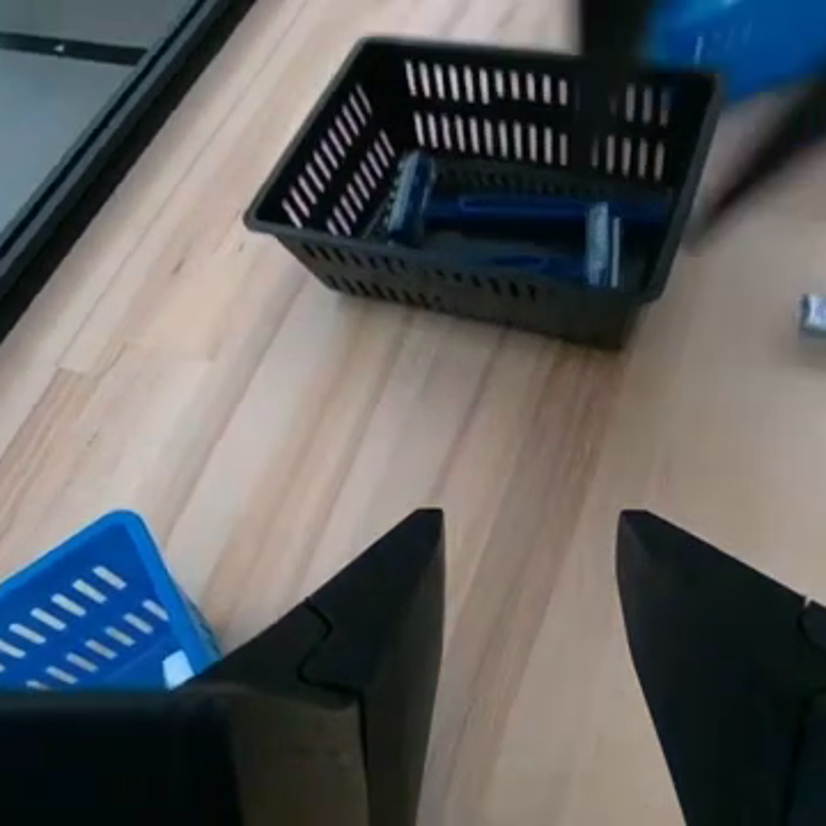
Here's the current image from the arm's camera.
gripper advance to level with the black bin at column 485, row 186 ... 25.1 cm
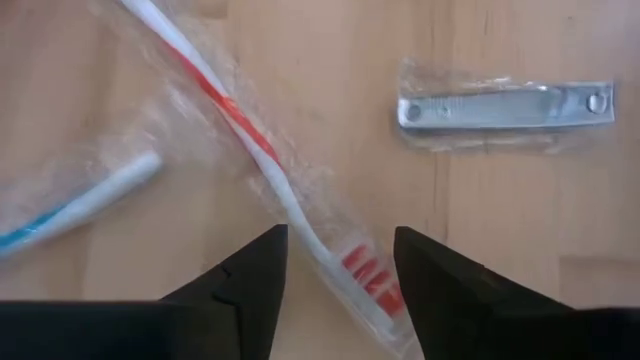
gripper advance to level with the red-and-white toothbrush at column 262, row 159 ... 2.0 cm
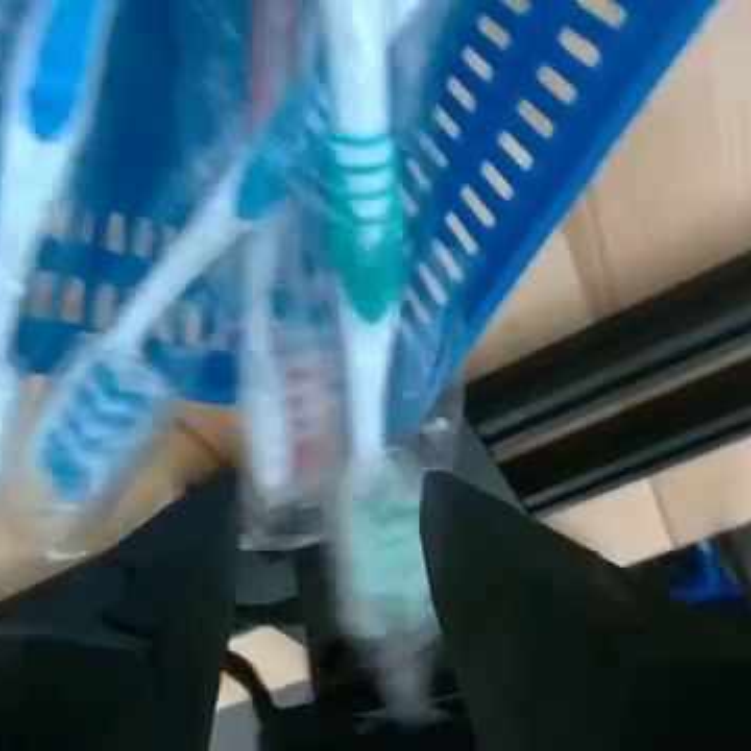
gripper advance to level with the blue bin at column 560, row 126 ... 4.2 cm
